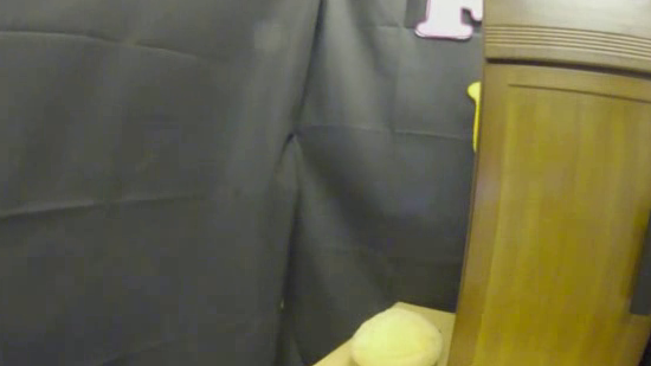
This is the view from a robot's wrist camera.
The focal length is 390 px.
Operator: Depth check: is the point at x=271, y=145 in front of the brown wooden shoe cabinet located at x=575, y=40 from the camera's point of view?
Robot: No
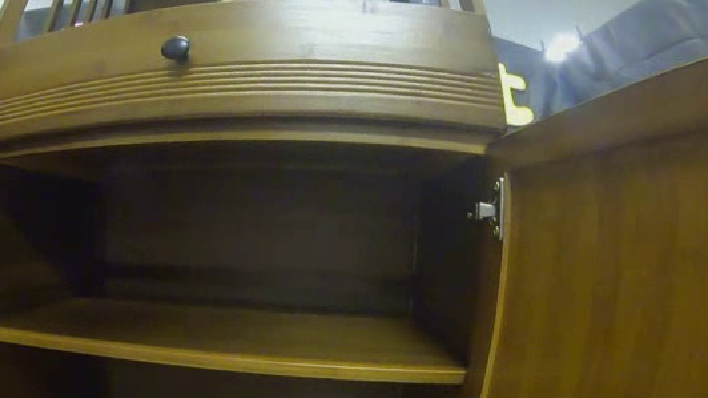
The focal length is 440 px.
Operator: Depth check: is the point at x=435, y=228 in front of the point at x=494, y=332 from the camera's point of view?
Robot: No
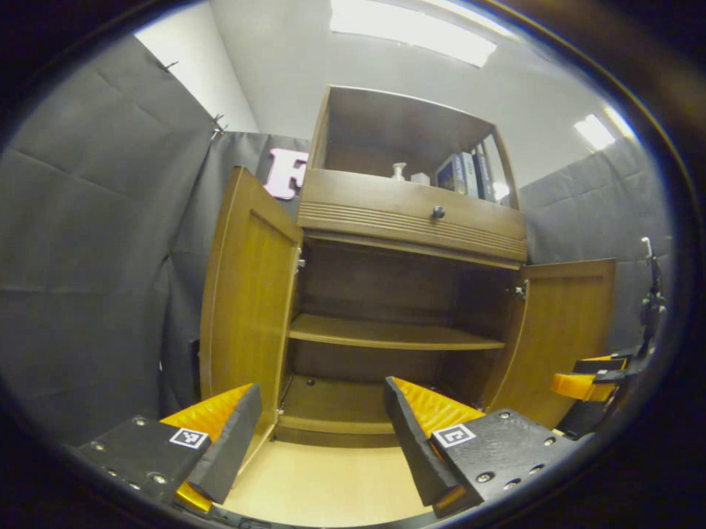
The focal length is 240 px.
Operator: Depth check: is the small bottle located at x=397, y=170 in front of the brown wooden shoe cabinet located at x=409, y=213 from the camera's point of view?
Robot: No
